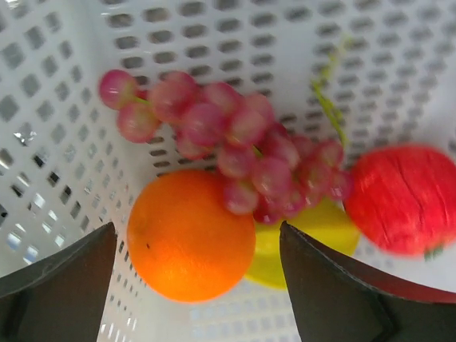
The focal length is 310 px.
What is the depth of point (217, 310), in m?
0.226
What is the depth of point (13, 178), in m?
0.105
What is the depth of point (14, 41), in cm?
10.4
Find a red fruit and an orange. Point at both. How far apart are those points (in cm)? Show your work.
Red fruit: at (402, 203), depth ≈ 17.1 cm
Orange: at (192, 249), depth ≈ 15.5 cm
Difference across the image ≈ 11.8 cm
Depth difference = 17.1 − 15.5 = 1.6 cm
Distance = √(difference across the image² + depth difference²) = √(11.8² + 1.6²) = 11.9 cm
